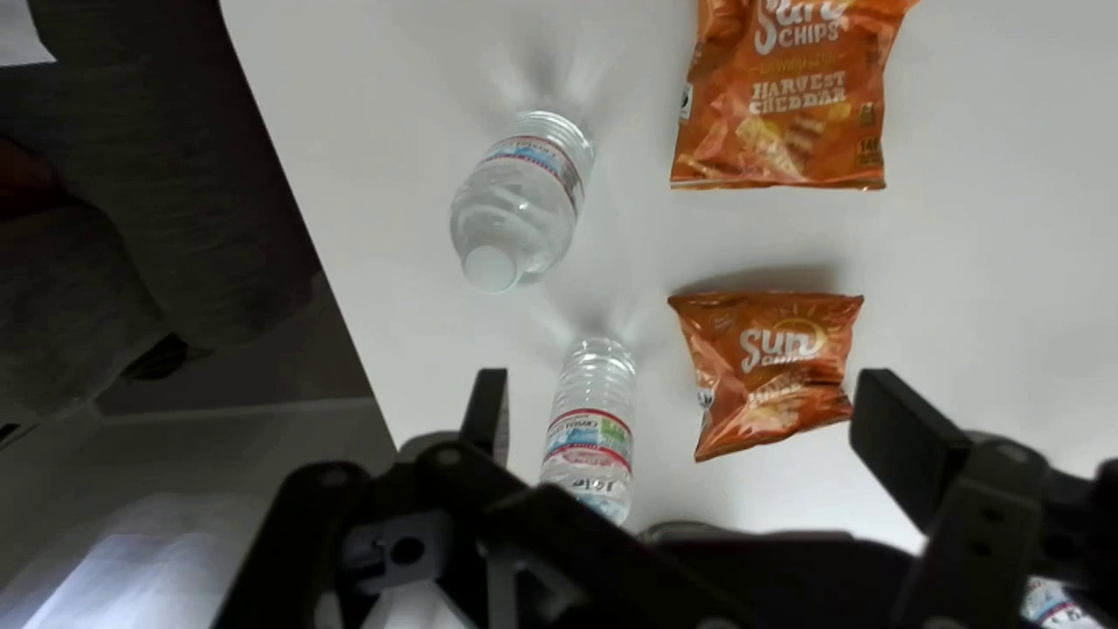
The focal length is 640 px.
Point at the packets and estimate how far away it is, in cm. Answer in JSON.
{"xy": [776, 362], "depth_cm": 47.7}
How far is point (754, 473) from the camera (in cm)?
58.6
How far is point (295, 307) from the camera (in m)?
1.047
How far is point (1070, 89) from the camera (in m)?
0.389
